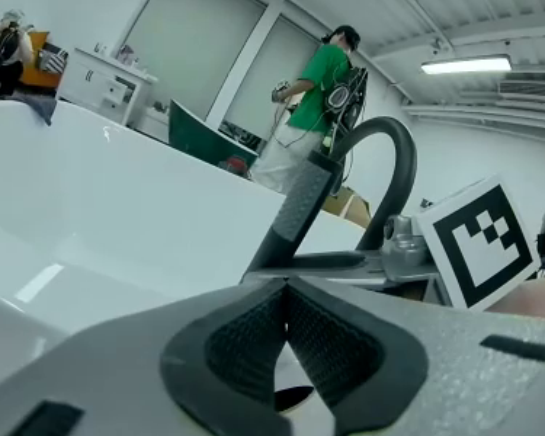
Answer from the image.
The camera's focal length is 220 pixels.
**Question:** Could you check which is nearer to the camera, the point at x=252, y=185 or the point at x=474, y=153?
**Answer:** the point at x=252, y=185

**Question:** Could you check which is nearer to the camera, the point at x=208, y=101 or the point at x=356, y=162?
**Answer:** the point at x=208, y=101

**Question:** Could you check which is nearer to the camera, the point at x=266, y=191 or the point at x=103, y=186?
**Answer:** the point at x=103, y=186

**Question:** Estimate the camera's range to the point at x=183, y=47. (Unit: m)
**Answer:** 2.31 m

